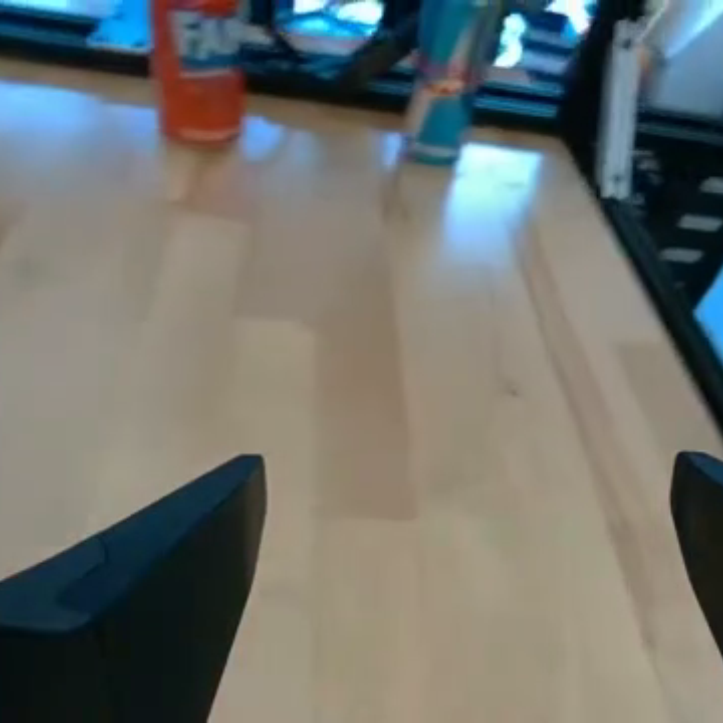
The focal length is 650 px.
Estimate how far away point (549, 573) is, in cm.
29.2
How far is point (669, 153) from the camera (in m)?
0.654
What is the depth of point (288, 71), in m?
0.580
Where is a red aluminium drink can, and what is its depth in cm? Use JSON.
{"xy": [211, 69], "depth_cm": 45.9}
